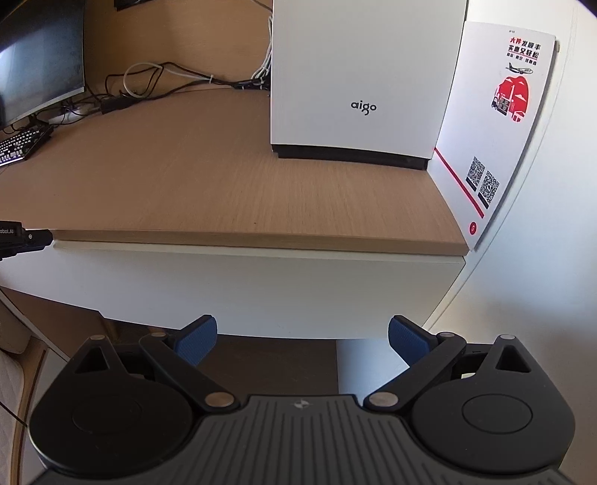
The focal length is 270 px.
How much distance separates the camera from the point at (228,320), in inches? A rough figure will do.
12 inches.
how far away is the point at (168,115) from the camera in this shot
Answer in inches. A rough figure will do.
17 inches.
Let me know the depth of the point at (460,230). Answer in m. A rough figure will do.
0.24 meters.
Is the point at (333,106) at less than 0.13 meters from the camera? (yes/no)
No.
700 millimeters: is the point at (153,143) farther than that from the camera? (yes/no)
No.
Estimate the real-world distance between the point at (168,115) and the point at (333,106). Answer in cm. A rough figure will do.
35 centimeters.
